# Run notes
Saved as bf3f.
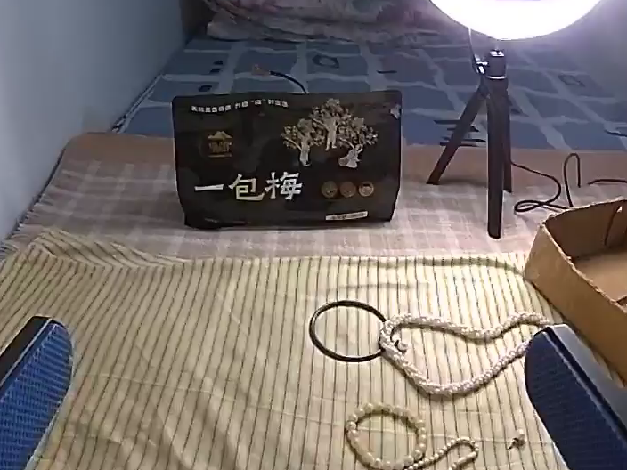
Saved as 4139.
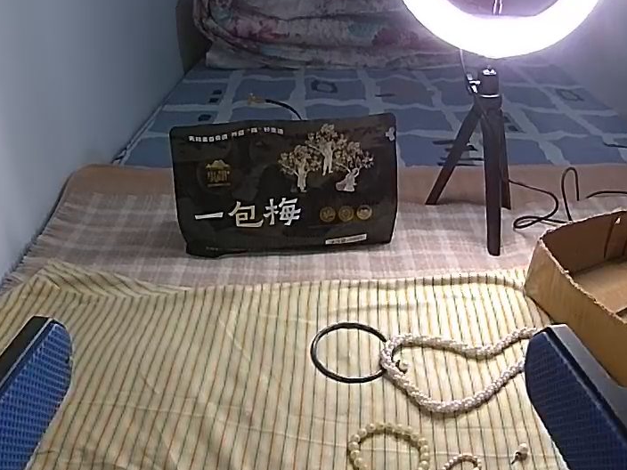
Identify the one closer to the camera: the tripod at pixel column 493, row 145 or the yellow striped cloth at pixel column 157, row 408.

yellow striped cloth

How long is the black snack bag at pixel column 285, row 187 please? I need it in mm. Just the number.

239

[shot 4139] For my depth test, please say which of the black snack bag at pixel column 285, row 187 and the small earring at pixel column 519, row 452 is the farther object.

black snack bag

